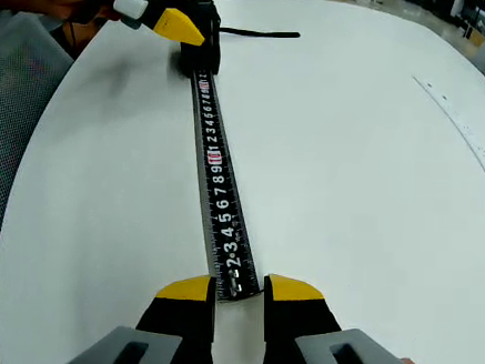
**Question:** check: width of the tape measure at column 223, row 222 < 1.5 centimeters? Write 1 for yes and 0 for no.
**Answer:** 0

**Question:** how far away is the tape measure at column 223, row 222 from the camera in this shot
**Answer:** around 14.5 centimeters

